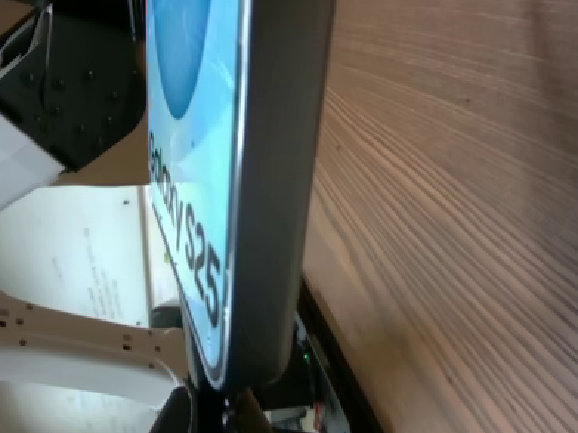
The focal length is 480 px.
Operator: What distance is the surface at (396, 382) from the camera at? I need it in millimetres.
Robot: About 382 millimetres.
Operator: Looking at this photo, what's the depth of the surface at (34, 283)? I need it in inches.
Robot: The surface at (34, 283) sits about 111.7 inches away.
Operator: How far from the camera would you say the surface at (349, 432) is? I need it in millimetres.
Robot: Approximately 413 millimetres.
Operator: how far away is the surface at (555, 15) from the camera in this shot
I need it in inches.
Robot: About 9.0 inches.
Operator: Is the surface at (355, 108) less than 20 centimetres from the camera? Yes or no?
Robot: No.
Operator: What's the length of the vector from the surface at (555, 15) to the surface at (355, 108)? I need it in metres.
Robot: Looks like 0.206 metres.
